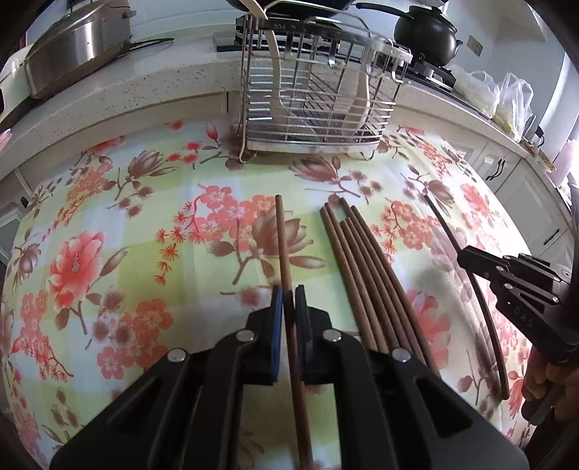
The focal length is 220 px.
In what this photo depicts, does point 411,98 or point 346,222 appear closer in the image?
point 346,222

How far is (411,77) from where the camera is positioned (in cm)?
29.7

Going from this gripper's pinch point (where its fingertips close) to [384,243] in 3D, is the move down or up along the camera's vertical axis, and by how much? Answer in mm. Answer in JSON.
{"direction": "up", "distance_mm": 31}

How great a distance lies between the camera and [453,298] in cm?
16.1

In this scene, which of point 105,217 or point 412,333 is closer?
point 412,333

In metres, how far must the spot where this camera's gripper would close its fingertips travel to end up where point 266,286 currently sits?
0.03

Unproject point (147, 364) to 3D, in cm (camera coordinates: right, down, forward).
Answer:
(-9.1, 8.1, 10.5)

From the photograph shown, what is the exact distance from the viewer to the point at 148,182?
7.50 inches

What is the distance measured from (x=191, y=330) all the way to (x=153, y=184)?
0.15 metres

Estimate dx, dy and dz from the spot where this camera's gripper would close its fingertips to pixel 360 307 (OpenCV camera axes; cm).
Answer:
(5.1, 1.4, 1.4)

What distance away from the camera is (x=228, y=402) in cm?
4.5

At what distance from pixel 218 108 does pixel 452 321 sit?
1.142 ft

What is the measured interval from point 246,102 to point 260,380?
0.648 ft

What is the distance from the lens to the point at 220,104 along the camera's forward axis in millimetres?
233

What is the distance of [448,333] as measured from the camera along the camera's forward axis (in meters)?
0.14

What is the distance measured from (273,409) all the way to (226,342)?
0.07 metres

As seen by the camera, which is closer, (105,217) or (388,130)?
(105,217)

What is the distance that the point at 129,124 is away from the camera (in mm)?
204

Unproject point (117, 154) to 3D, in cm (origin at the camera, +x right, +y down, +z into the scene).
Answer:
(-22.4, -11.0, 21.3)

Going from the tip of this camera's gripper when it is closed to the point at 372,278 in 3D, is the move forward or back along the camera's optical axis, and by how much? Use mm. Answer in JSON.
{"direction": "forward", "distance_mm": 29}

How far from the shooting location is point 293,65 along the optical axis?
0.640ft

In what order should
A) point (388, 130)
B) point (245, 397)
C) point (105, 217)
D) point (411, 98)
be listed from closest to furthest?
point (245, 397), point (105, 217), point (411, 98), point (388, 130)

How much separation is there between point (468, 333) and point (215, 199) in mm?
266

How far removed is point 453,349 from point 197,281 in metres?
0.21

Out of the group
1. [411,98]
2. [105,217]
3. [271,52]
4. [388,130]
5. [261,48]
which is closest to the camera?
[271,52]

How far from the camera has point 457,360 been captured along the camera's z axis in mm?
127

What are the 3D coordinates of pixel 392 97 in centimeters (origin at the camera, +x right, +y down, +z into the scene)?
(15.5, -21.1, 25.7)
